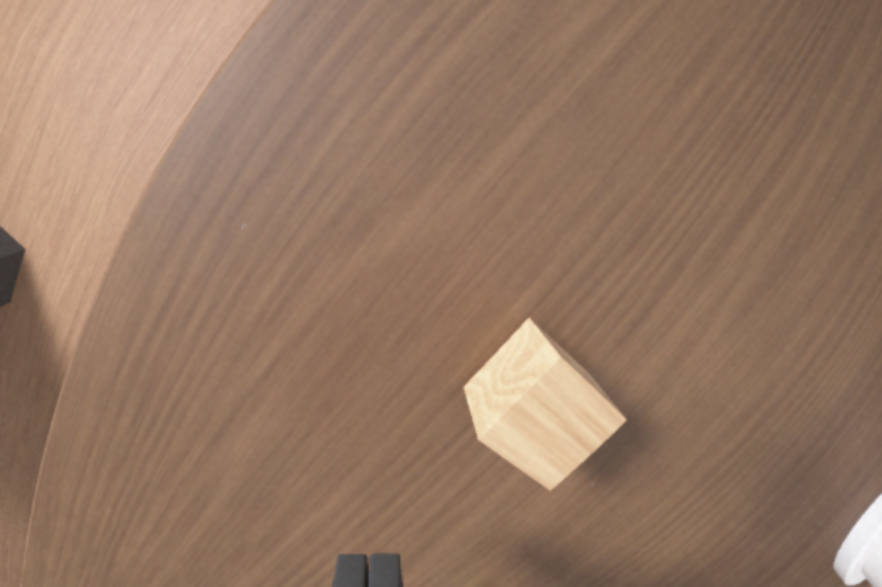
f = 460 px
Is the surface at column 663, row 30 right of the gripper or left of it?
right

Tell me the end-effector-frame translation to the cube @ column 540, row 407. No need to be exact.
44 mm right, 40 mm up, 17 mm forward

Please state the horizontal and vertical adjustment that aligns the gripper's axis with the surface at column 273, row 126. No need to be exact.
27 mm left, 110 mm up

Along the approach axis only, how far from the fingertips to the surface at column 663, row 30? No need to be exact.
50 mm

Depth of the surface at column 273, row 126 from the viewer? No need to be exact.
112 mm

